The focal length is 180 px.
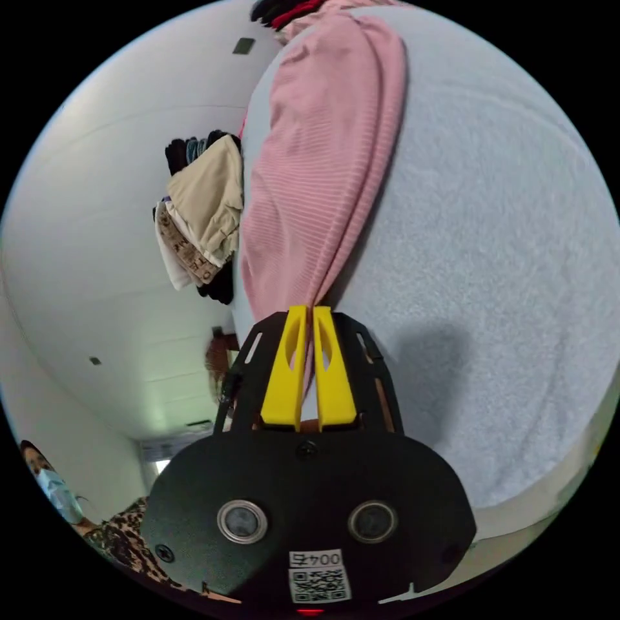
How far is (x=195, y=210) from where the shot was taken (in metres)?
0.49

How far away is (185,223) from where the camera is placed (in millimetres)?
520

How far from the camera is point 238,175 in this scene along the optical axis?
18.05 inches

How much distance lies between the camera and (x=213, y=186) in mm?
472

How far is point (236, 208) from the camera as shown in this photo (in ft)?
1.72

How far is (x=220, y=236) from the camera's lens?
570 mm

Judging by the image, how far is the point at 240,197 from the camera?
1.562 ft
